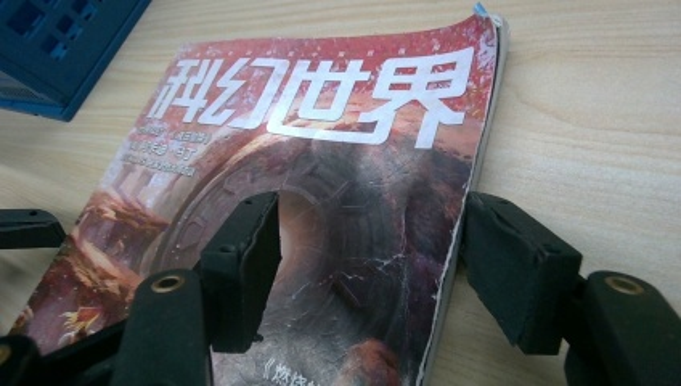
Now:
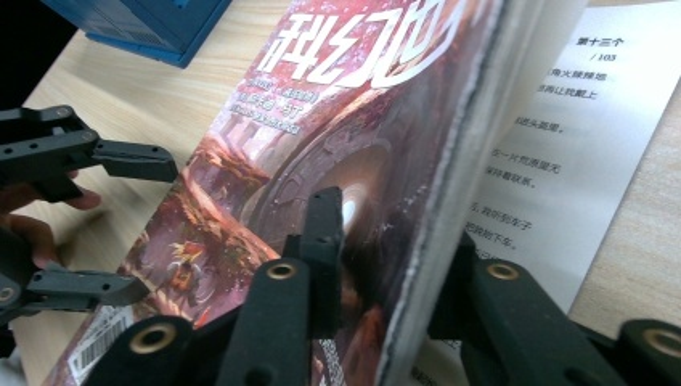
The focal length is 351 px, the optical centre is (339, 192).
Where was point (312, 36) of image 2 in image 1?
[200, 79]
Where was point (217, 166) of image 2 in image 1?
[111, 220]
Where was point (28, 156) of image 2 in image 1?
out of view
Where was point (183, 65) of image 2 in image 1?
[67, 118]
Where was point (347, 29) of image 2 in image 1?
[234, 72]
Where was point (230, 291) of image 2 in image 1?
hidden
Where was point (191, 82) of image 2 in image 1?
[78, 136]
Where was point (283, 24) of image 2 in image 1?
[171, 71]
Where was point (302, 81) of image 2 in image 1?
[193, 123]
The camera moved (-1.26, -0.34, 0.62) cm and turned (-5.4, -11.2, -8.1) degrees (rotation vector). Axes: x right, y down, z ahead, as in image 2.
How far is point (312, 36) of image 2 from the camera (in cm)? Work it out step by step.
Match in image 1: (200, 79)
Lens distortion: small
With the camera's turn undone = (200, 79) rotated by (5.4, 11.2, 8.1) degrees = (290, 35)
Shift in x = 290 - 312 = -22 px
Pixels from centre = 290 - 339 = -49 px
Depth = (focal length * move right - pixels from centre * move ahead) / shift = (351 * (-1.26) - (-49) * 0.62) / (-22) = (-442.26 - (-30.38)) / (-22) = -411.88 / (-22) = 18.7 cm
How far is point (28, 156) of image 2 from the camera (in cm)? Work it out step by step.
Match in image 1: out of view, so can't triangulate
Estimated depth ≈ 16.8 cm
